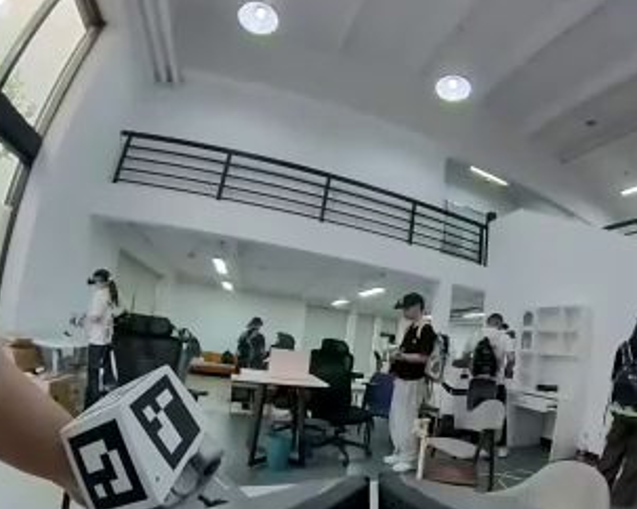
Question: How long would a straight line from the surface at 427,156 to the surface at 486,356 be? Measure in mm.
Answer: 3522

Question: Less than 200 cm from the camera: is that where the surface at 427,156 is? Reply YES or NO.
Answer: NO

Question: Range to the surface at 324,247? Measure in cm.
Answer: 445.5

